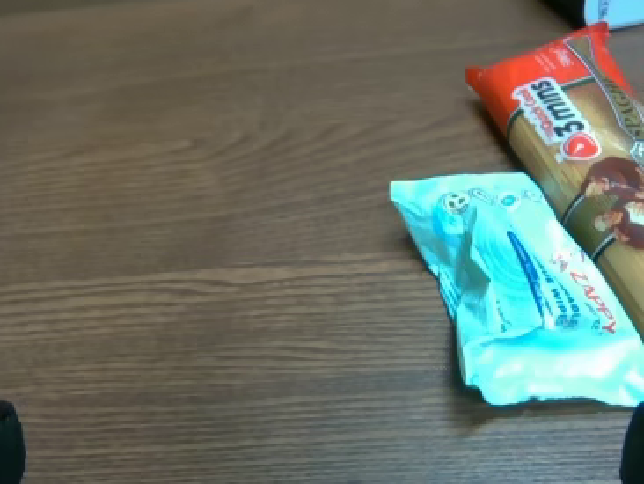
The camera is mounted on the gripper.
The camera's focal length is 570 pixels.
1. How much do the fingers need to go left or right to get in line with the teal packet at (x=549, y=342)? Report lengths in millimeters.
Right by 98 mm
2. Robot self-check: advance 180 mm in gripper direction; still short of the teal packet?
No
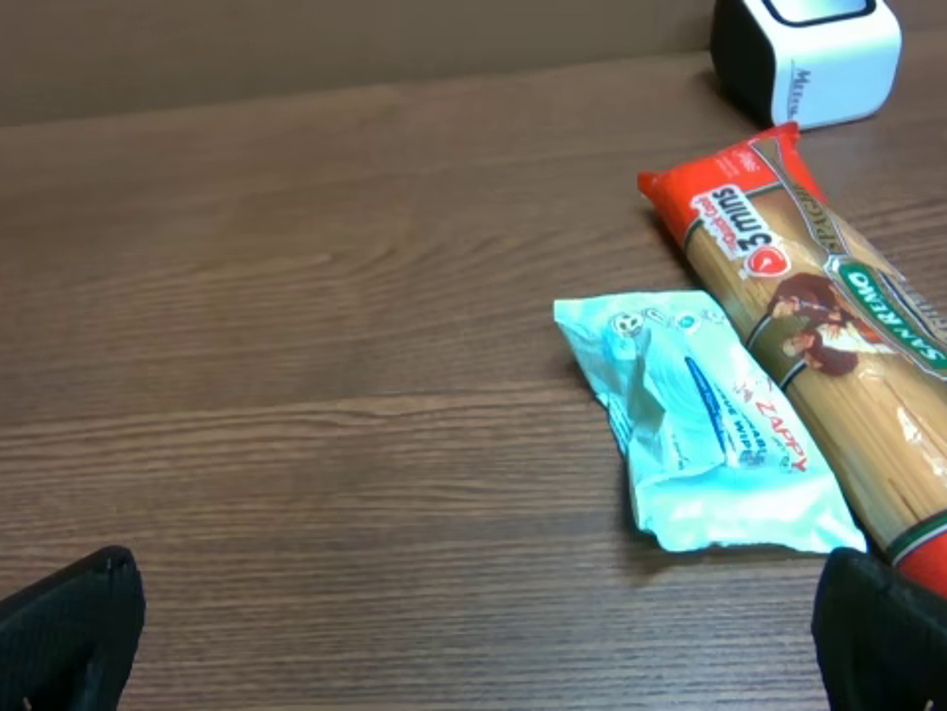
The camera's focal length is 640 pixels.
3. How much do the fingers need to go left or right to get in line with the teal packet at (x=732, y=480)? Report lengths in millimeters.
Right by 98 mm
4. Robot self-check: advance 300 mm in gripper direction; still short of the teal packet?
No
